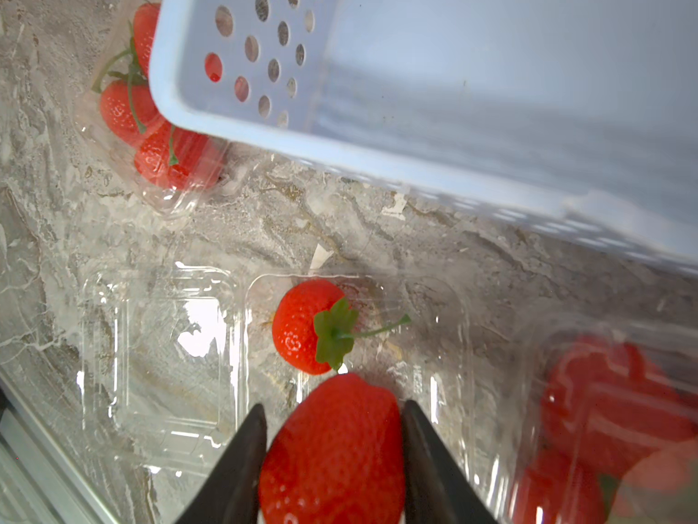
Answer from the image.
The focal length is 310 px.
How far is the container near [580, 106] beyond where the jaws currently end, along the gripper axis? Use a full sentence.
For the fingertips to be even with the container near [580, 106], the arm must advance 0.080 meters.
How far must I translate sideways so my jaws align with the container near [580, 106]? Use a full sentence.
Centering the tool tip on the container near [580, 106] calls for a sideways translation of 0.103 meters right.
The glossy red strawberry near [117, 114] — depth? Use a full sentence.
The glossy red strawberry near [117, 114] has a depth from the camera of 0.172 meters.
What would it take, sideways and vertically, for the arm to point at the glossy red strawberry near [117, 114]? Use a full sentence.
The horizontal and vertical correction to target the glossy red strawberry near [117, 114] is 0.124 meters left and 0.072 meters up.
